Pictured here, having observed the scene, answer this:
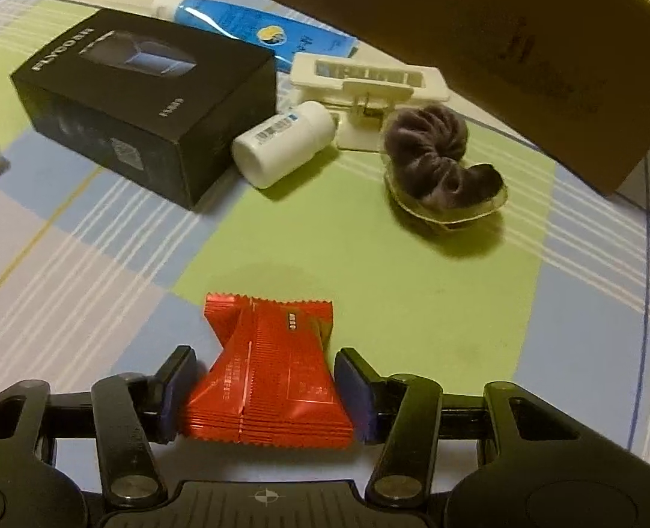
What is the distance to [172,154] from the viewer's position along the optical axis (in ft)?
0.564

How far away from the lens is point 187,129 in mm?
169

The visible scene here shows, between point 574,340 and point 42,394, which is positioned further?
point 574,340

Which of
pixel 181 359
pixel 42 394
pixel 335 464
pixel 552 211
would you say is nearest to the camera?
pixel 42 394

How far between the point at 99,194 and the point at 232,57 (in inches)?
3.75

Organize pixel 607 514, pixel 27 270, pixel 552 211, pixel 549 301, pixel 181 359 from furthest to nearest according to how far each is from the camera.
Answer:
1. pixel 552 211
2. pixel 549 301
3. pixel 27 270
4. pixel 181 359
5. pixel 607 514

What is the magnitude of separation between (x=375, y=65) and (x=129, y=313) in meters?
0.181

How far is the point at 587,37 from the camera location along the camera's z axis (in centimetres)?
17.6

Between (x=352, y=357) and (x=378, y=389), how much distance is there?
0.068ft

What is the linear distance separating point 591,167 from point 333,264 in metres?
0.168

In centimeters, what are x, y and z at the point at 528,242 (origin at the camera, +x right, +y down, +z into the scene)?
(10.5, -1.0, 21.4)

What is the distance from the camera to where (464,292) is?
7.73 inches

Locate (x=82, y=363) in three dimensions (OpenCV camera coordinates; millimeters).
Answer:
(-97, 41, 160)

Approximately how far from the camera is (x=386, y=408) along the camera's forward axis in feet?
0.320

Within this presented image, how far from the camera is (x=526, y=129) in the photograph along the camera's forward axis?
24.5cm

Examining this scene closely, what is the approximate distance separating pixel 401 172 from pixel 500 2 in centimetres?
11.5

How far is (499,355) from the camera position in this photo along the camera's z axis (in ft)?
0.600

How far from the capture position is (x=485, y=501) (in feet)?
0.181

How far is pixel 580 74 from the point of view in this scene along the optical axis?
0.194m

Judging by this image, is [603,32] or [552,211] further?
[552,211]

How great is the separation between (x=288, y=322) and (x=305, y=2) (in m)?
0.252

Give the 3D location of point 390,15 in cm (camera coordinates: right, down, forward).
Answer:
(4.5, -15.4, 24.9)

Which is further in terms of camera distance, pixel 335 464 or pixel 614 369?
pixel 614 369
